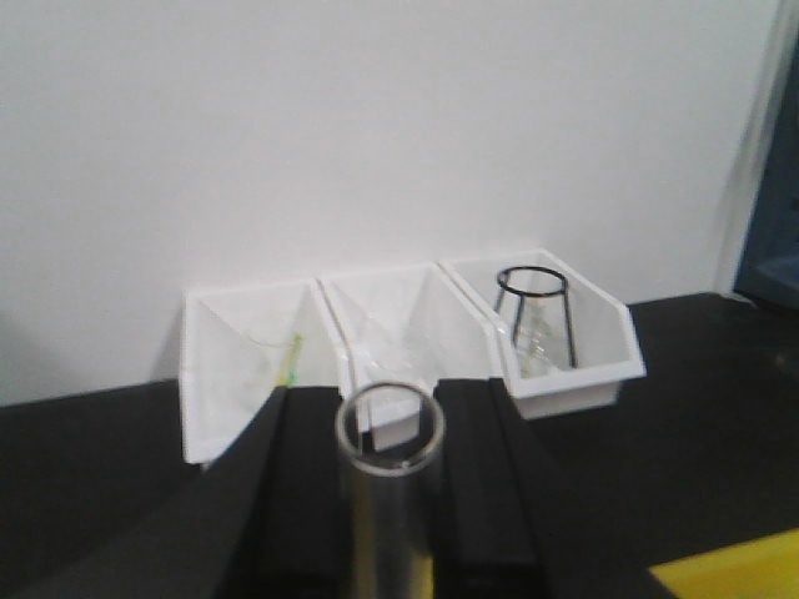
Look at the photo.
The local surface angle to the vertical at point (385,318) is 5 deg.
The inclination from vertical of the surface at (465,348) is 10 deg.
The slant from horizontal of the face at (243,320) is 85 deg.
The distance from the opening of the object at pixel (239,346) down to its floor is 0.10 meters.
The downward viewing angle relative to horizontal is 27 deg.
